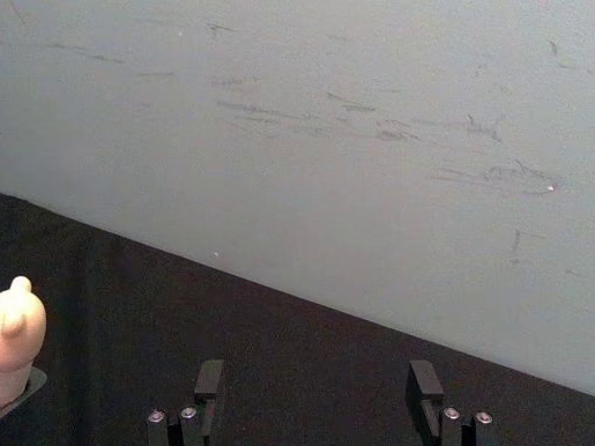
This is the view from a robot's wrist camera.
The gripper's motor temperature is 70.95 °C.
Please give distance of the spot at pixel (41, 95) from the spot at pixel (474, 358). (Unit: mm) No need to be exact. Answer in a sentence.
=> My estimate is 481 millimetres.
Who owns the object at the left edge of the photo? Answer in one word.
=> Unknown
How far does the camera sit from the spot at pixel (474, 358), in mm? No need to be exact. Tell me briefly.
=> Estimated at 366 millimetres.
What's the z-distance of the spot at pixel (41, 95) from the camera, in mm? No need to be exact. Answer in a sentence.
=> The spot at pixel (41, 95) sits about 462 millimetres away.
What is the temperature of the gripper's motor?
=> The gripper's motor is at 70.95 °C.
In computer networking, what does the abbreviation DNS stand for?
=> Domain Name System
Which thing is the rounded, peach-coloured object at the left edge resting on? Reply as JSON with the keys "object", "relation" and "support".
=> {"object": "rounded peach-coloured object", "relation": "on", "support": "flat dark grey piece"}
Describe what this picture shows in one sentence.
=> Two black gripper fingers point towards a black cloth-like surface in front of a scuffed grey wall, with a rounded peach-coloured object partly in view at the left edge.
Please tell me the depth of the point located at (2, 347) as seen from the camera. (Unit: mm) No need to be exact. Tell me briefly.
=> 115 millimetres.
